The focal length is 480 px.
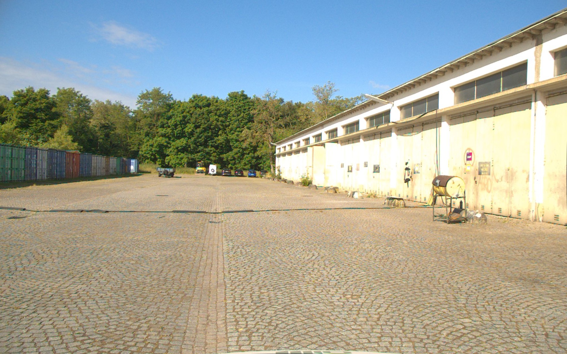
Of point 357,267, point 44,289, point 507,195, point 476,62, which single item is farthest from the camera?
point 476,62

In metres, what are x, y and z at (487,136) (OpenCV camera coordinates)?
(7.24, -1.30, 17.33)

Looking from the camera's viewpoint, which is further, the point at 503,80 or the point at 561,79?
the point at 503,80

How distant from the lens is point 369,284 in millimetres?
6523

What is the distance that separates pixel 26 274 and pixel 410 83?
65.1 feet

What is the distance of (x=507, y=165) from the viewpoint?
1609 centimetres

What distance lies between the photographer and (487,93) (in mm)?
17544

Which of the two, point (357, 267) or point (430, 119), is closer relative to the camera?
point (357, 267)

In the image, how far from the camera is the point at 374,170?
97.9 feet

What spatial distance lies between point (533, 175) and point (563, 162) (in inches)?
44.5

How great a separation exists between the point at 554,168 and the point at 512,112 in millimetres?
2737

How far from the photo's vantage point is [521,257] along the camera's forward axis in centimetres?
850

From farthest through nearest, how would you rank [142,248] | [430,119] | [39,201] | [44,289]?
[430,119] → [39,201] → [142,248] → [44,289]

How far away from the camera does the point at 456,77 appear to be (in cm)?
1935

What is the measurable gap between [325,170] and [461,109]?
19.9 m

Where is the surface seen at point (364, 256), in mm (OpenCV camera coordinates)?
(1404, 1434, 8717)

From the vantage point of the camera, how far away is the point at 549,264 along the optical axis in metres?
7.82

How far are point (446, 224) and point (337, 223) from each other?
3.09m

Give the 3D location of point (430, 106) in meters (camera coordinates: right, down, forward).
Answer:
(6.62, -3.02, 22.22)

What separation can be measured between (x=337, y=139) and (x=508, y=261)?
30.4 metres

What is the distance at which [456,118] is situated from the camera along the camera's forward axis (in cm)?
1957

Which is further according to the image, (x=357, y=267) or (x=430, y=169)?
(x=430, y=169)

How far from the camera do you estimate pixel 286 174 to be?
6769 cm
